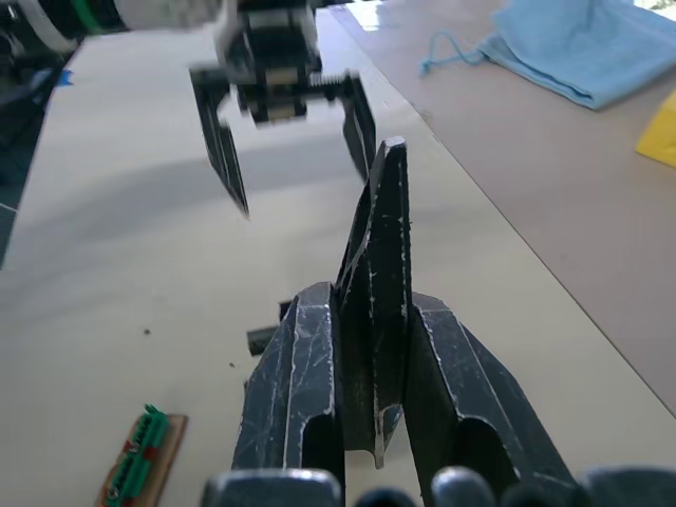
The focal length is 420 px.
<question>Which has the larger depth value, the spot at (440, 16) or the spot at (154, 319)?</question>
<answer>The spot at (440, 16).</answer>
<question>Which has the larger depth value, the spot at (505, 157) or the spot at (381, 333)?</question>
<answer>The spot at (505, 157).</answer>
<question>Which has the larger depth value, the spot at (570, 320) or the spot at (298, 382)?</question>
<answer>The spot at (570, 320).</answer>
<question>Give the 3D distance separating the spot at (505, 157) and the spot at (381, 333). Answer in centimetres.</question>
<answer>36.7 cm.</answer>
<question>How far from the spot at (298, 382) is the spot at (440, 16), in centimetres?</question>
<answer>71.2 cm.</answer>
